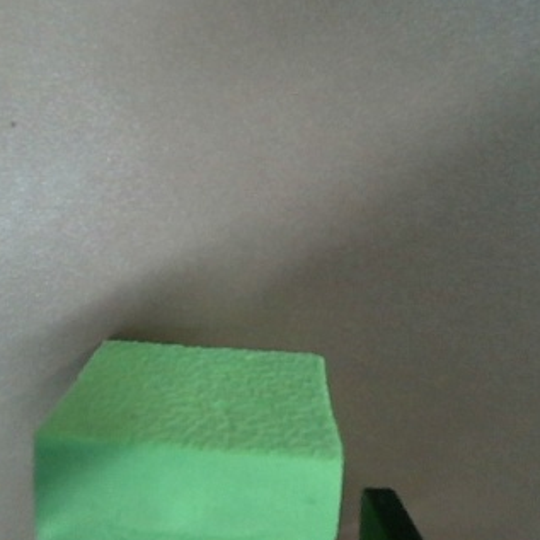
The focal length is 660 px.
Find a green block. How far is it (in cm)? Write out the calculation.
Position in the image: (189, 462)
Edge pixels: (36, 507), (338, 507)
Apparent span = 338 - 36 = 302 px
True span ≈ 5.9 cm
Distance from the camera = focal length * true span / apparent span = 660 * 5.9 / 302 = 12.9 cm
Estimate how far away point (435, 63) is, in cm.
16.0
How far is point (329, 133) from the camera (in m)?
0.166
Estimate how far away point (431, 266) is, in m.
0.172
